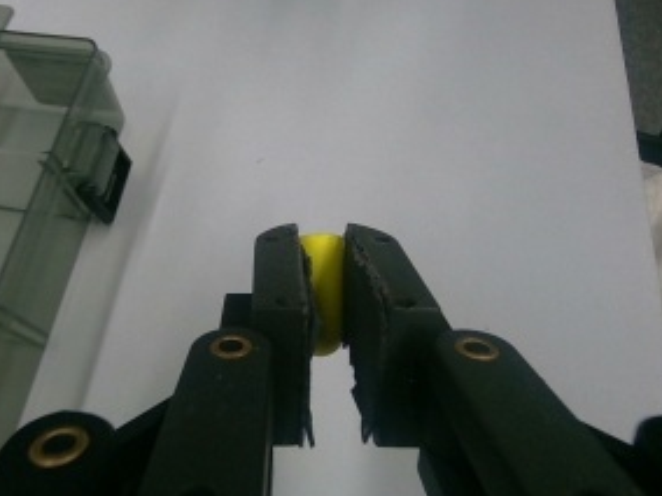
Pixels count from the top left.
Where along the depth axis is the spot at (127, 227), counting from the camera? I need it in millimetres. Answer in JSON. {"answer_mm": 186}
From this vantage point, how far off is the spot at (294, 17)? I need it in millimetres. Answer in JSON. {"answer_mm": 234}
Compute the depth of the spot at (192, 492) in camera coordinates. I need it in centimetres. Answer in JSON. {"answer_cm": 4.8}
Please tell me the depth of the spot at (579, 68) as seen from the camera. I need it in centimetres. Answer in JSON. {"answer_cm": 23.5}
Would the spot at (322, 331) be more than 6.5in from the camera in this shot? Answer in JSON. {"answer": false}
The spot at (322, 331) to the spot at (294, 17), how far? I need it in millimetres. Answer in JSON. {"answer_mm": 187}
